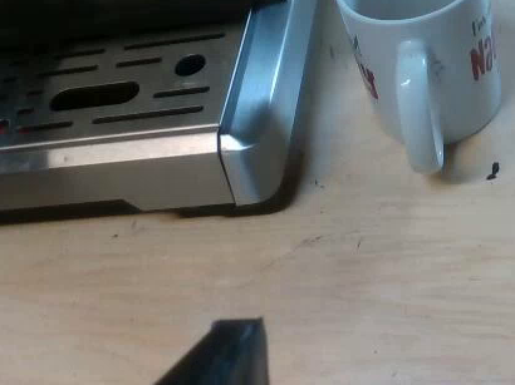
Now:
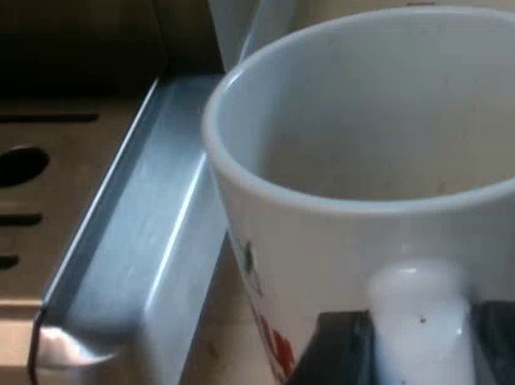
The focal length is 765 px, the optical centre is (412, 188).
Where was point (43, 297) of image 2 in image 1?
[218, 122]
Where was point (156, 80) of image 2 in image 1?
[250, 10]
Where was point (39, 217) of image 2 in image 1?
[208, 87]
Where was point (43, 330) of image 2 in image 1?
[221, 136]
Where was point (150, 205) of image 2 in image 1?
[258, 76]
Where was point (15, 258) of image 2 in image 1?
[201, 107]
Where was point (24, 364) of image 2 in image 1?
[215, 151]
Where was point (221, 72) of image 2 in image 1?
[284, 0]
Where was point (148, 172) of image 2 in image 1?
[255, 60]
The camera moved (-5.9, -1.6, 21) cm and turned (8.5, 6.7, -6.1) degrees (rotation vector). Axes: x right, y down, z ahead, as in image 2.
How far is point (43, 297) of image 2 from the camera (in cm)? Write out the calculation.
Same point in image 1: (218, 122)
Lens distortion: small
Without the rotation = (218, 122) rotated by (-8.5, -6.7, 6.1) degrees = (123, 209)
Disparity in y = 209 − 297 = -88 px
Pixels from centre = 209 − 188 = 21 px
Depth = (focal length × move down − pixels from centre × move ahead) ÷ disparity = (765 × (-1.6) − 21 × 21) ÷ (-88) = (-1224 − 441) ÷ (-88) = -1665 ÷ (-88) = 18.9 cm
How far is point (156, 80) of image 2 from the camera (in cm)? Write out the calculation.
Same point in image 1: (250, 10)
Lens distortion: small
Without the rotation = (250, 10) rotated by (-8.5, -6.7, 6.1) degrees = (173, 102)
Disparity in y = 102 − 80 = 22 px
Pixels from centre = 102 − 188 = -86 px
Depth = (focal length × move down − pixels from centre × move ahead) ÷ disparity = (765 × (-1.6) − (-86) × 21) ÷ 22 = (-1224 − (-1806)) ÷ 22 = 582 ÷ 22 = 26.5 cm
